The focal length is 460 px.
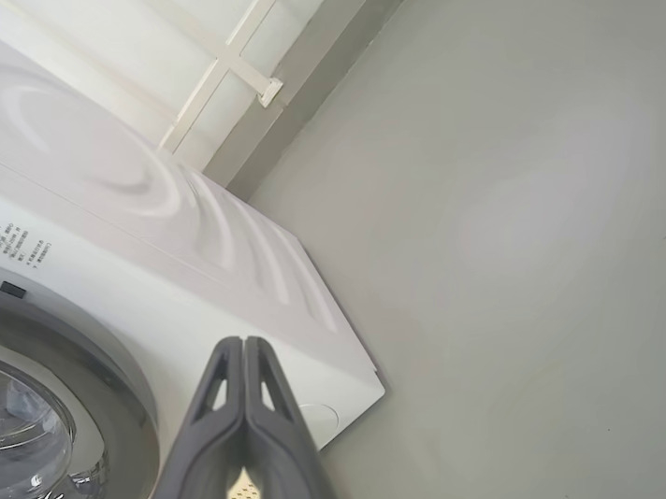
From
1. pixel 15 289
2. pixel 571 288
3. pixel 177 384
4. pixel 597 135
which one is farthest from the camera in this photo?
pixel 597 135

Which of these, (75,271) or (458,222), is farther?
(458,222)

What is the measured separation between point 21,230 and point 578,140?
635 mm

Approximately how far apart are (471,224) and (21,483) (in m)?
0.687

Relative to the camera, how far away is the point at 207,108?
135.1 centimetres

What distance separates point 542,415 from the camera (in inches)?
19.45

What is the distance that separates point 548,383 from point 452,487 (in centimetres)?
14.8

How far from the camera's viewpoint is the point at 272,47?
1.370m

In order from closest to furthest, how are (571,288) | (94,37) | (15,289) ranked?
(15,289), (571,288), (94,37)

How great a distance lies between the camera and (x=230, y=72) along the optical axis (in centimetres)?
132.4

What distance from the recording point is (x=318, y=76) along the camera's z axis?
3.931ft

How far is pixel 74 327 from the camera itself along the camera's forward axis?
37.2 centimetres

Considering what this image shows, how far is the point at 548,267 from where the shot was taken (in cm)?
58.2

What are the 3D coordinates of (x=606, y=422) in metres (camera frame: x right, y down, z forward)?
(0.244, 0.158, 0.454)

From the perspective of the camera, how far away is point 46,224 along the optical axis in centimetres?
34.7

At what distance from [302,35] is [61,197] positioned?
1115 mm

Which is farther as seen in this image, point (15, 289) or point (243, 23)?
point (243, 23)

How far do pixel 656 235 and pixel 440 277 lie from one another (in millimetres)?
237

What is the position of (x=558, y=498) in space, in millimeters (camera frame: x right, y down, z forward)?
(205, 228, 441)

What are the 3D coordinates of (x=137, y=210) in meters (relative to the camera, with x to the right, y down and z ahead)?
(-0.219, -0.046, 0.493)

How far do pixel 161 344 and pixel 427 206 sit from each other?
0.484m

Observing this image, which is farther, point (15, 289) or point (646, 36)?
point (646, 36)

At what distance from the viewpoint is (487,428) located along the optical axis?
0.520 metres
